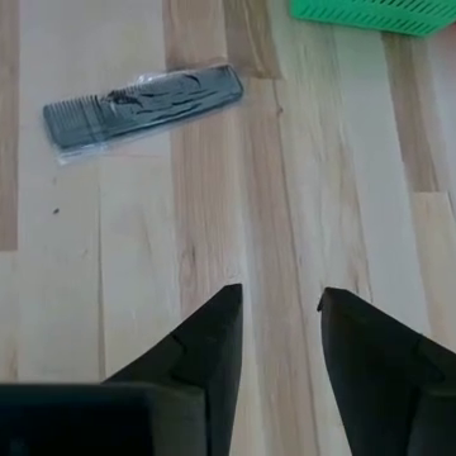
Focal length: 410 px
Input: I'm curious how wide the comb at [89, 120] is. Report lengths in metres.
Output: 0.030m
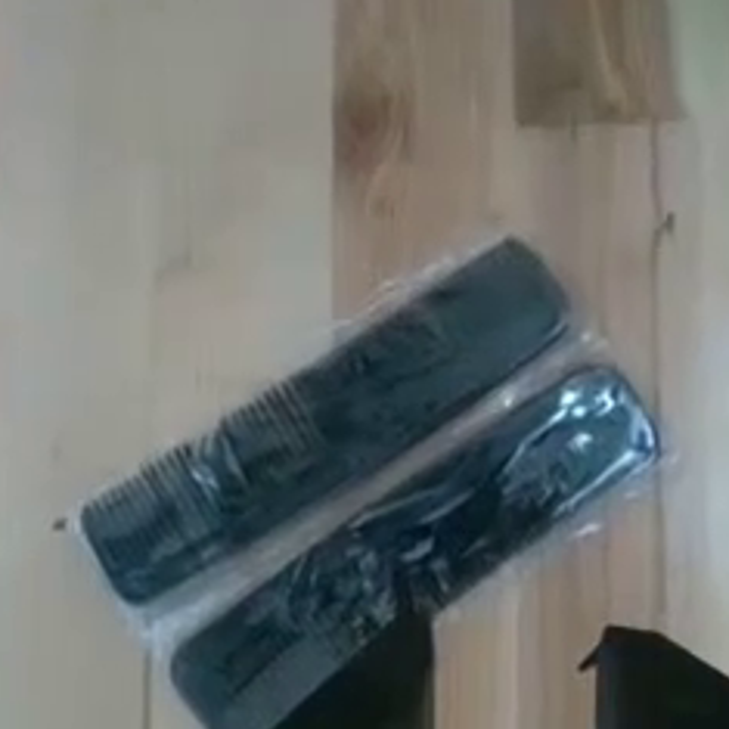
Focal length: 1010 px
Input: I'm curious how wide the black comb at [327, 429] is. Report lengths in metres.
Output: 0.029m
